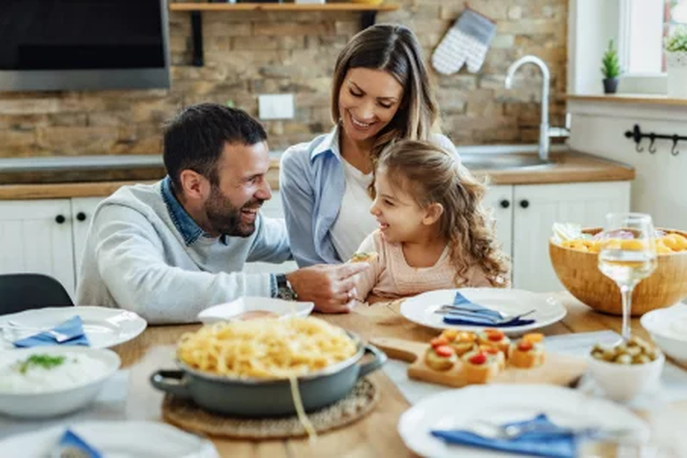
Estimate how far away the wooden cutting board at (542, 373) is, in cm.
139.9
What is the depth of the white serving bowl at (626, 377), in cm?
129.7
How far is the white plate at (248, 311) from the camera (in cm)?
169.5
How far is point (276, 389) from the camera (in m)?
1.232
